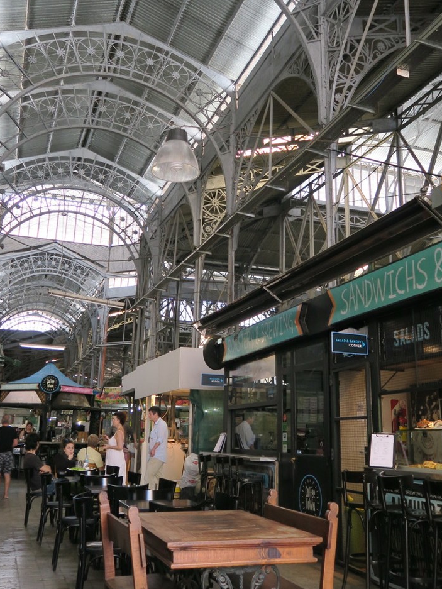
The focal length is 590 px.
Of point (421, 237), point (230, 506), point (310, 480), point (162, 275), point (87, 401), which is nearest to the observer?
point (230, 506)

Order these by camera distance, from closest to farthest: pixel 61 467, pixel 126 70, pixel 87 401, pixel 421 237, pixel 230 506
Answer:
pixel 230 506
pixel 421 237
pixel 61 467
pixel 126 70
pixel 87 401

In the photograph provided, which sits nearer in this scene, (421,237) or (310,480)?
(421,237)

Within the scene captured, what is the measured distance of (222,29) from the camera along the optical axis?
14542 mm

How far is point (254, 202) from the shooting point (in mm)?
11907

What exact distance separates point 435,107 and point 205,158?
20.6 ft

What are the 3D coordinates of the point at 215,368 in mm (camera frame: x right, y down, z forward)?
(-116, 1648, 13548)

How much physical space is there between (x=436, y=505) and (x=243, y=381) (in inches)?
254

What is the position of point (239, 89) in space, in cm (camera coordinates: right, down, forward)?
(48, -517, 1473)

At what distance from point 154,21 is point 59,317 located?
3879 cm

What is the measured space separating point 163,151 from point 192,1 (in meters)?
9.30

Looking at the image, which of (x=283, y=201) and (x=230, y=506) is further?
(x=283, y=201)

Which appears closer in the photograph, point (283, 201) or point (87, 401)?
point (283, 201)

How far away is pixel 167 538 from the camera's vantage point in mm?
3431

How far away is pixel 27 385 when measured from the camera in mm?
25601

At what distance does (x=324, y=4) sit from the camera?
979 centimetres

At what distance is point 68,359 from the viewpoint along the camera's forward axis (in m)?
55.8

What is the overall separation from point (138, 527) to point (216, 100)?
1408 centimetres

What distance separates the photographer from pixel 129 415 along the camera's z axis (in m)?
26.9

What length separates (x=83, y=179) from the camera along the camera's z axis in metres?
24.5

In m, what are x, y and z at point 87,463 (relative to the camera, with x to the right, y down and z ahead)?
(-2.33, 2.94, 10.55)

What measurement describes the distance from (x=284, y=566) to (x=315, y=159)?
6.16 m

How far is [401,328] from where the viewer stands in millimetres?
6994
